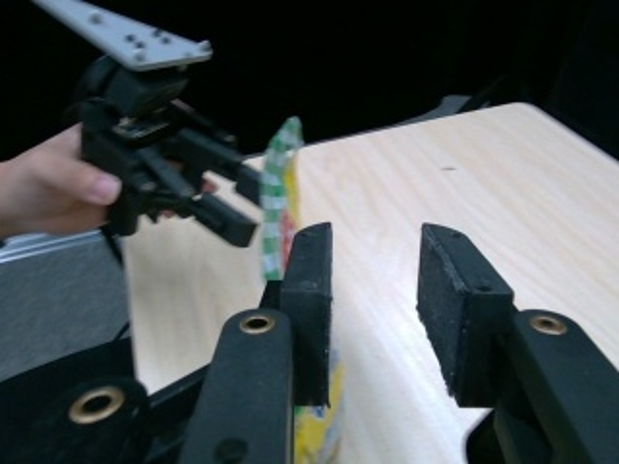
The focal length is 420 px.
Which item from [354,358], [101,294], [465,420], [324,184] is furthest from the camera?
[101,294]

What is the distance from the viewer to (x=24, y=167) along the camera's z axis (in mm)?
300

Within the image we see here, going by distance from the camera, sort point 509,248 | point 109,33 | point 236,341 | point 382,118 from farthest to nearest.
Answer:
1. point 382,118
2. point 509,248
3. point 109,33
4. point 236,341

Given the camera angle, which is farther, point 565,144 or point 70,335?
point 70,335

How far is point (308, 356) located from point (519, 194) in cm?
47.6

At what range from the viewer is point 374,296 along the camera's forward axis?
38.0cm

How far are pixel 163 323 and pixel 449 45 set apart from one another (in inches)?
55.88

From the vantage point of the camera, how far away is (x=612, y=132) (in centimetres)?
137.3

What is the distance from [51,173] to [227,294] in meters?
0.17

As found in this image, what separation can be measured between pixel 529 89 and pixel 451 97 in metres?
0.31

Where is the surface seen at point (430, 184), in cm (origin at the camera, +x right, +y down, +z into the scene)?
(14.5, -5.6, 49.2)

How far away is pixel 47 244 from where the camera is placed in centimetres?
130.1

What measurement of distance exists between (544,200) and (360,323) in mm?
279

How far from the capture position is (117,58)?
25.3cm

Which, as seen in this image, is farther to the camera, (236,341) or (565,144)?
(565,144)

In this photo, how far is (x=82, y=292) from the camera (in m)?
1.18

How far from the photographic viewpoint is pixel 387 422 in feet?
0.99

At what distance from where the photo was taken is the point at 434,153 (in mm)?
536

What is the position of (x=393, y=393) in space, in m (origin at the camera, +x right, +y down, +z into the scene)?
(0.065, 0.123, 0.316)

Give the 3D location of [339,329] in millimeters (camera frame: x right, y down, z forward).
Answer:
(26, 83, 357)

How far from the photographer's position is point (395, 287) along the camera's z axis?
1.270 ft

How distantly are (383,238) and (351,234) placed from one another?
34mm

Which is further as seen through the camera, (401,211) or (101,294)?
(101,294)
